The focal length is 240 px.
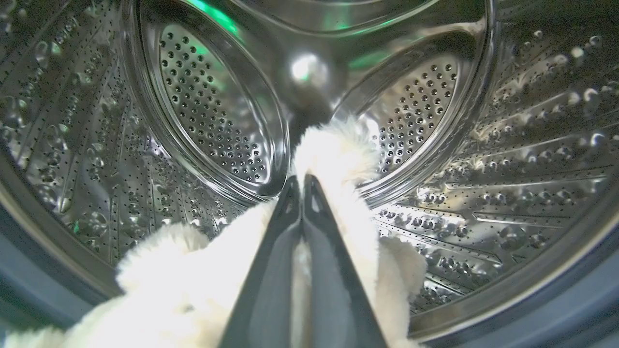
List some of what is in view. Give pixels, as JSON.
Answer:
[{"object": "plush toy", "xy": [194, 280]}]

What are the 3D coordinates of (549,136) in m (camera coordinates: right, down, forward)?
(0.258, -0.034, 0.236)

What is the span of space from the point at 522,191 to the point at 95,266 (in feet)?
1.264

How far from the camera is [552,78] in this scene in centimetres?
23.9

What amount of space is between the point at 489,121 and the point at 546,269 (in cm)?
27.3

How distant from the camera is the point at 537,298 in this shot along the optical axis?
11.7cm

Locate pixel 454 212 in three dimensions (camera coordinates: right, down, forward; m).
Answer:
(0.199, 0.059, 0.312)

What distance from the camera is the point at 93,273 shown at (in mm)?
143

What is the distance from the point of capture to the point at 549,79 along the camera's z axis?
24.2 centimetres

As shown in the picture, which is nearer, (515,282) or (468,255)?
(515,282)

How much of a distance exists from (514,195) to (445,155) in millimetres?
142

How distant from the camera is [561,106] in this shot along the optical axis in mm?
227

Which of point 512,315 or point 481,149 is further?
point 481,149

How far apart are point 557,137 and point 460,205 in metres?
0.127

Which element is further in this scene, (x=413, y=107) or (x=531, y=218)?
(x=413, y=107)

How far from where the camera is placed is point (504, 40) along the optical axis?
298 mm

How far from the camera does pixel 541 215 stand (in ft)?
0.726

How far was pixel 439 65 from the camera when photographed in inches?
14.51
